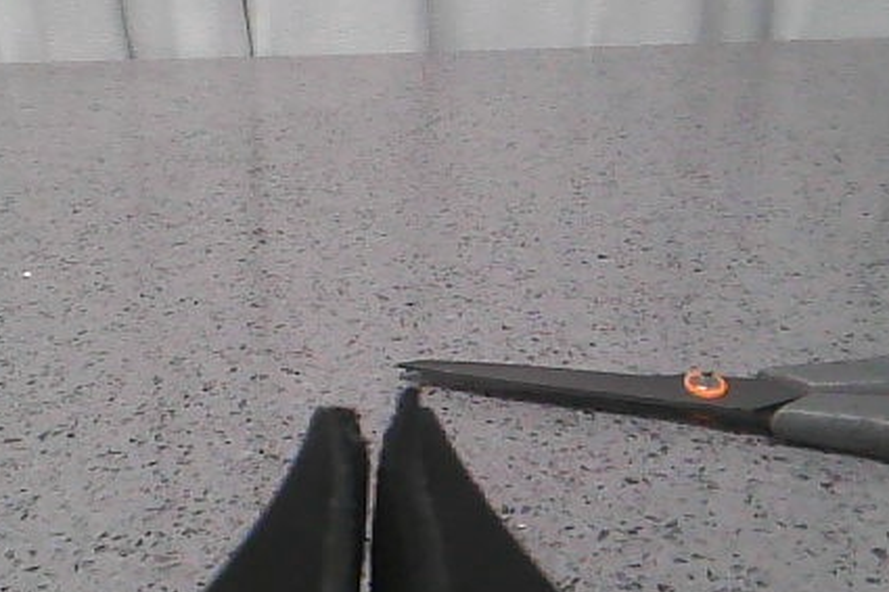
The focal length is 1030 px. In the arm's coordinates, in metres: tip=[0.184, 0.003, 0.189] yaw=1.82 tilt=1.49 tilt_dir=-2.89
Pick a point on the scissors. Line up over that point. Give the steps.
Scissors: pixel (791, 400)
Spot straight below the gripper: below the picture
Gap right in the picture ≈ 0.109 m
Gap up in the picture ≈ 0.126 m
Picture right, in the arm's axes = (cos(yaw), sin(yaw)) = (cos(1.82), sin(1.82)) = (-0.247, 0.969)
Picture up, in the arm's axes = (-sin(yaw), cos(yaw)) = (-0.969, -0.247)
Move = gap right × picture right + gap up × picture up = 0.109 × (-0.247, 0.969) + 0.126 × (-0.969, -0.247) = (-0.149, 0.074) m
New position = tip + move = (0.184, 0.003) + (-0.149, 0.074) = (0.035, 0.077) m
Length of the move = √((-0.149)² + 0.074²) = 0.166 m
Lined up before moving (within 0.02 m)? 0.166 ≥ 0.02, so no
